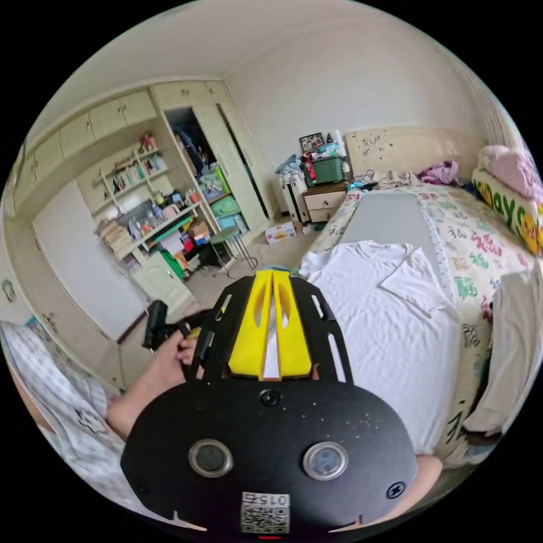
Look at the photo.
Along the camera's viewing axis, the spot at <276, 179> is 2585 mm out.
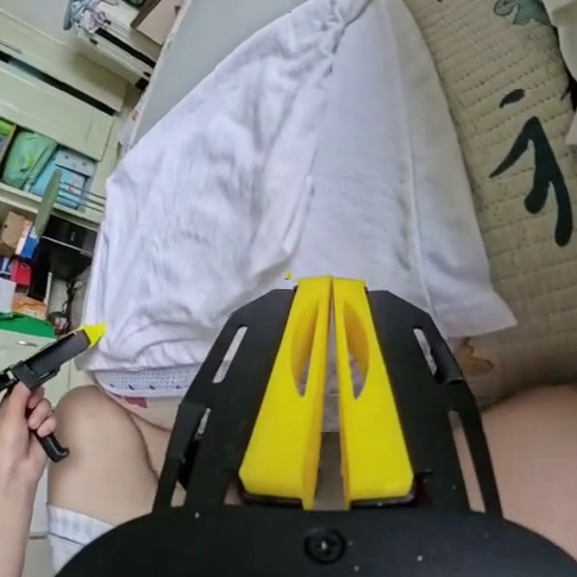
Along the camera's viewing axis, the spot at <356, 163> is 216 mm out.
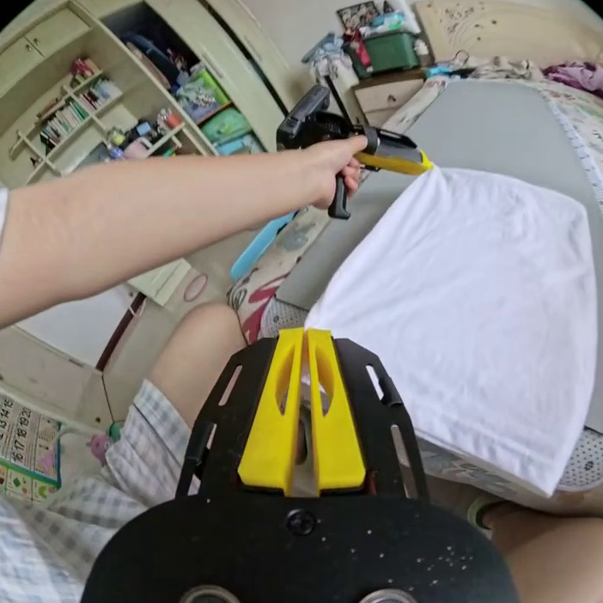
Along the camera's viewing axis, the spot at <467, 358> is 197 mm out.
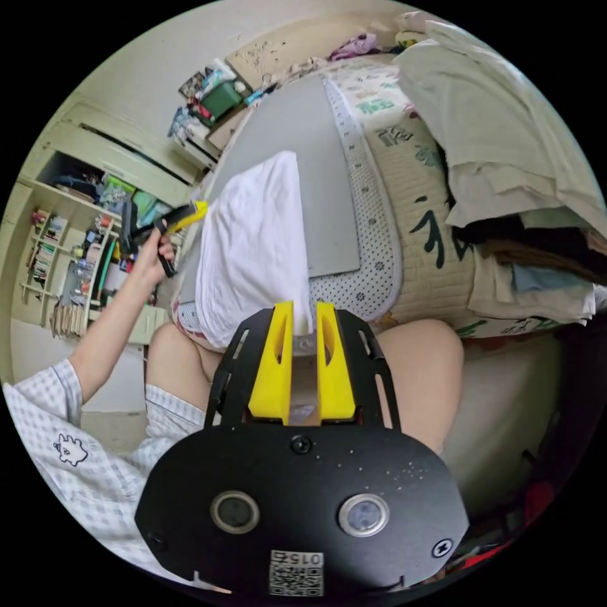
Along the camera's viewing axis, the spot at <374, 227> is 206 mm out.
